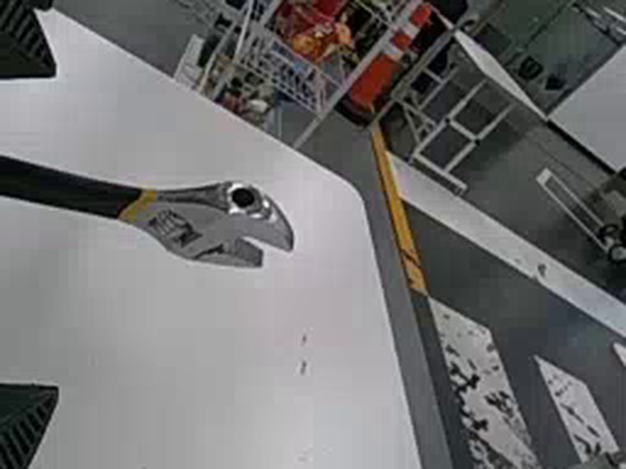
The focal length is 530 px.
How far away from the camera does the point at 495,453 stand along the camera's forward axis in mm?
1993

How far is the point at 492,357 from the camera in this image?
2.472 m

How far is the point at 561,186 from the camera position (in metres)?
6.198

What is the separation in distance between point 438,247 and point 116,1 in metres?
2.118

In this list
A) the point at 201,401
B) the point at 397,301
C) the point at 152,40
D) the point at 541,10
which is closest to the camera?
the point at 201,401

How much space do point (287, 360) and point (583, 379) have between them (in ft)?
9.495

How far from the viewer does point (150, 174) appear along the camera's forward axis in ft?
1.917

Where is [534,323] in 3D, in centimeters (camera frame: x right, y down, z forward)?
(119.4, 48.7, 305.8)

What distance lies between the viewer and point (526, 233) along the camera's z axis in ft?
13.730

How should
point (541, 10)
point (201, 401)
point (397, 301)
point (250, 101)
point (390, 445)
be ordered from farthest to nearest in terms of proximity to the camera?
point (541, 10)
point (397, 301)
point (250, 101)
point (390, 445)
point (201, 401)

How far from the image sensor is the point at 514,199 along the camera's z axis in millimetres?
4729

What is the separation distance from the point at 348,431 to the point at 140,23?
253.2 cm

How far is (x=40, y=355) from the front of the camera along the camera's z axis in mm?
362

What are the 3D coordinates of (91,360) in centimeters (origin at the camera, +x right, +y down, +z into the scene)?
(-16.8, 9.6, 38.6)

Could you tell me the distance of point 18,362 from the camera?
0.348 m

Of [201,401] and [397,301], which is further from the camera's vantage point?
[397,301]

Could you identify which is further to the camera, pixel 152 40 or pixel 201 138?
pixel 152 40

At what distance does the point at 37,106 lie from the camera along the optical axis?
54.2 cm

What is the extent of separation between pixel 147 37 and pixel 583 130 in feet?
22.321

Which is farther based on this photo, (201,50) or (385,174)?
(385,174)

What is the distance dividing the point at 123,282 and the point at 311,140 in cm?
254.4

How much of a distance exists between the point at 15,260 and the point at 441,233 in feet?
9.462

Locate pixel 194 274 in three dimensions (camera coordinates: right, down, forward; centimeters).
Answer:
(-11.9, 4.0, 52.2)
